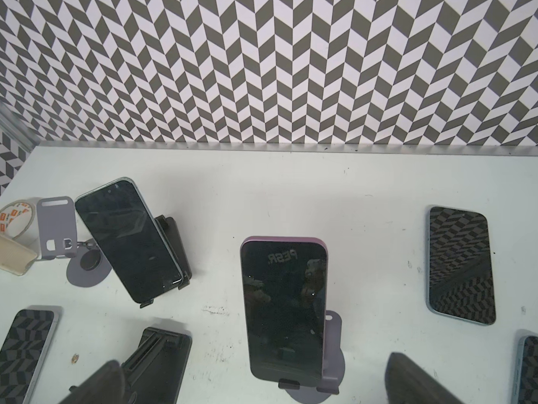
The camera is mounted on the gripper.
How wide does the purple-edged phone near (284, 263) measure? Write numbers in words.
sixty-seven millimetres

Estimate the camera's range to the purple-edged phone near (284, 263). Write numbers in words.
two hundred four millimetres

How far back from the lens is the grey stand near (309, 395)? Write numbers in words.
two hundred ninety-eight millimetres

